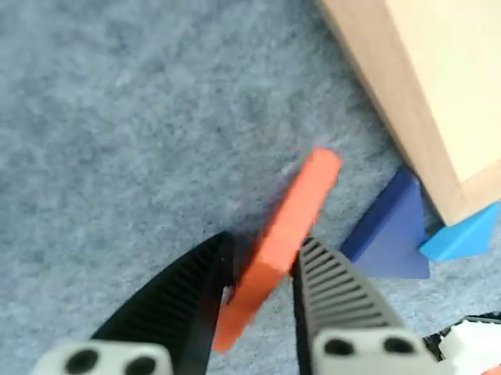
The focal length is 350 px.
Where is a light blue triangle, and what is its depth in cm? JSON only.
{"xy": [465, 238], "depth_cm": 12.7}
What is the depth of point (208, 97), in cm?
8.0
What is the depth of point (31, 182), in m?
0.084
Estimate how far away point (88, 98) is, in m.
0.074
